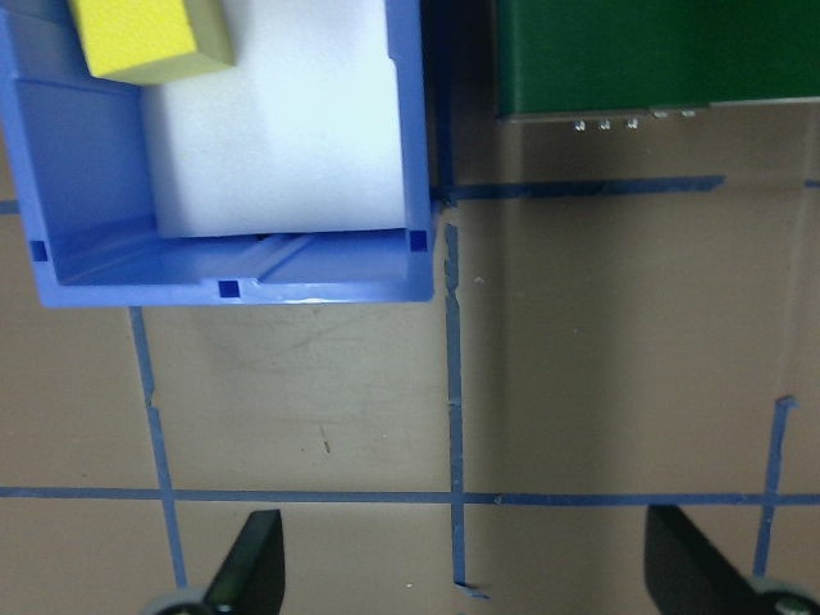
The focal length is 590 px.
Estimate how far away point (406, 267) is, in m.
0.292
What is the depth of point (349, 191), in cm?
38.1
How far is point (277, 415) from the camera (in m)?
0.465
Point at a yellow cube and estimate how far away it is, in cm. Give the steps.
Pixel: (147, 39)
Edge pixels: (81, 42), (229, 42)
Size in the image = 229 - 81 = 148 px
True size ~ 8.1 cm
Distance from the camera = focal length * true size / size in the image = 590 * 8.1 / 148 = 32.3 cm
